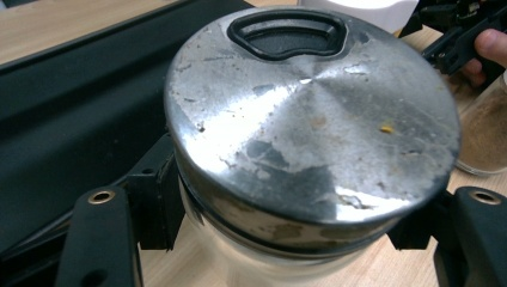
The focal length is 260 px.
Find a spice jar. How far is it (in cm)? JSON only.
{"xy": [483, 154], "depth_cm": 21.8}
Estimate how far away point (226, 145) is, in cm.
6.0
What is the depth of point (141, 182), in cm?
7.6
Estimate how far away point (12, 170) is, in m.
0.195
